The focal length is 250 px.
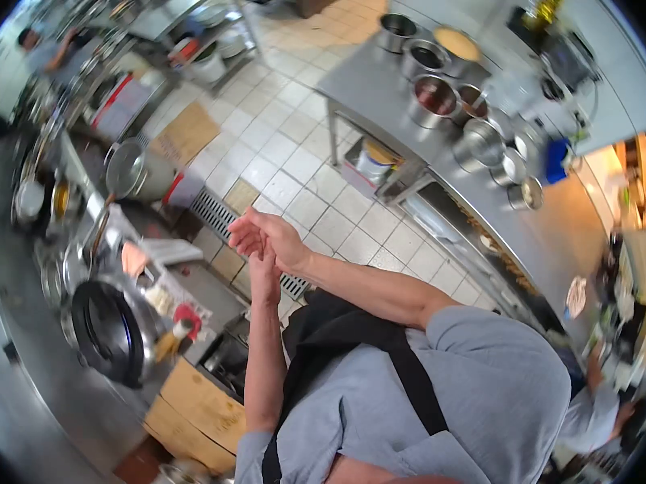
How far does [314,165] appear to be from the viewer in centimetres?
151.7

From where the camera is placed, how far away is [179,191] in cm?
151.1

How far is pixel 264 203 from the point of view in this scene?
151.9 centimetres

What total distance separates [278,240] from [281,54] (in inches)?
70.17

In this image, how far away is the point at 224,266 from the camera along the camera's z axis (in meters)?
1.538

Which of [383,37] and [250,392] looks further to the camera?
[383,37]

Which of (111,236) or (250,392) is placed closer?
(250,392)

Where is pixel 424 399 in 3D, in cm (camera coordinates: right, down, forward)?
(9.6, 14.6, 18.2)

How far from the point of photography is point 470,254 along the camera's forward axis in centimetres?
118.2

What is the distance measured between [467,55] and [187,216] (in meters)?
1.798

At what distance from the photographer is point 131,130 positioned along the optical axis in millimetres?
1411

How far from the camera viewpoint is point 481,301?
1474mm

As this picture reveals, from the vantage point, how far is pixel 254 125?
1.524m

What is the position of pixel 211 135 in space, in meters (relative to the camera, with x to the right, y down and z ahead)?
(-0.794, -0.762, 1.531)

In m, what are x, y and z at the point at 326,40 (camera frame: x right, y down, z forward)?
(0.043, -1.696, 1.581)

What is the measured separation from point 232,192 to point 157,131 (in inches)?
35.13

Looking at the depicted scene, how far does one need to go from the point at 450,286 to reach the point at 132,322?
183.1 centimetres

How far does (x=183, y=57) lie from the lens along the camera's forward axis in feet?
3.275

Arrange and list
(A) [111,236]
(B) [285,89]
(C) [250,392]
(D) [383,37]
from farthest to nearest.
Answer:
(B) [285,89], (A) [111,236], (D) [383,37], (C) [250,392]

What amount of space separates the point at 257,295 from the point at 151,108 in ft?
6.412

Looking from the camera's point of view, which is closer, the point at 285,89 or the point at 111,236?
the point at 111,236

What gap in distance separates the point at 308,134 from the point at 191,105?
981 millimetres

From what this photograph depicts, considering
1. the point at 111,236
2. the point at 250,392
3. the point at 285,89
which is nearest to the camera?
the point at 250,392
